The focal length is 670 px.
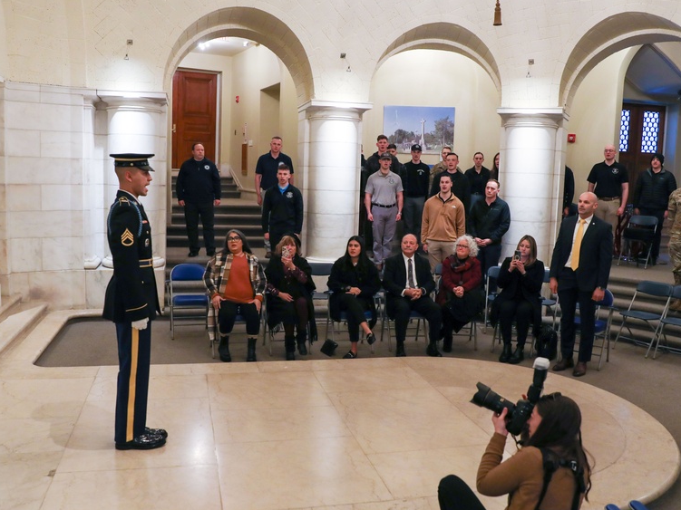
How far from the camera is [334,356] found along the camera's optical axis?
6224mm

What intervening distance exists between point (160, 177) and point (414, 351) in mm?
3410

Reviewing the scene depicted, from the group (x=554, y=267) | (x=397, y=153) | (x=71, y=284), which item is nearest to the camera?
(x=554, y=267)

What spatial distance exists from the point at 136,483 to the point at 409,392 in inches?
87.8

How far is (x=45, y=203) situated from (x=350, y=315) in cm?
347

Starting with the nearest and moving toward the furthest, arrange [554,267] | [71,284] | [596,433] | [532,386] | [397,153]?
[532,386], [596,433], [554,267], [71,284], [397,153]

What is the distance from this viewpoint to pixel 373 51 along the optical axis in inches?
311

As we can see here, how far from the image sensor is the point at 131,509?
10.2ft

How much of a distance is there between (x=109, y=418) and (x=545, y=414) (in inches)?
117

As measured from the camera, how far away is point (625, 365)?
20.7 ft

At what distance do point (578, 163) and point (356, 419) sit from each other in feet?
28.7

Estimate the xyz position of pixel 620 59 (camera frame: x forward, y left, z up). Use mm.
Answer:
(11102, -4579, 3205)

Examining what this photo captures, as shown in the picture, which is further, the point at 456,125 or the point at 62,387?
the point at 456,125

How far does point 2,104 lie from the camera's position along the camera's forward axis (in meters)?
6.57

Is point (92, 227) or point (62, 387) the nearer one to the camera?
point (62, 387)

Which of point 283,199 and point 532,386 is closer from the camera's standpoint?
point 532,386

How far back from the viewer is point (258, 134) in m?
12.3

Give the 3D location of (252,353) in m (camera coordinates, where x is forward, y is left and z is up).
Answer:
(5.84, 0.77, -0.86)

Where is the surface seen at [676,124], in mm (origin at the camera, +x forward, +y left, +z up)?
(12776, -6305, 2451)

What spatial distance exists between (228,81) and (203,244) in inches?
220

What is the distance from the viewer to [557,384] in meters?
5.39

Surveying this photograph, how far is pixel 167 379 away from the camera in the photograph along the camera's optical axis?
5.04 metres

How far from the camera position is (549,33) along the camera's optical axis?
7.98 m
